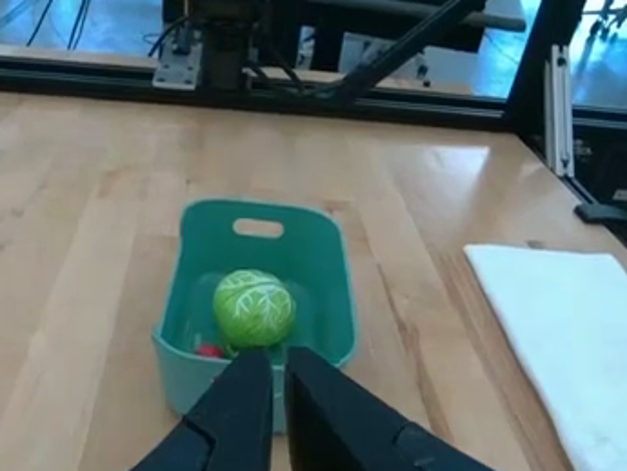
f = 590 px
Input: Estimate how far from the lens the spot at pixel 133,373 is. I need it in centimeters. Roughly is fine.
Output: 32cm.
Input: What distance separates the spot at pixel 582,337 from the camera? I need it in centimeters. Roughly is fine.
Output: 41cm.
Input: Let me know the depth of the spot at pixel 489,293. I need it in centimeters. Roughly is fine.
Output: 44cm.
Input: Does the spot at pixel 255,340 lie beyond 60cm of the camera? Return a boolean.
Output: False
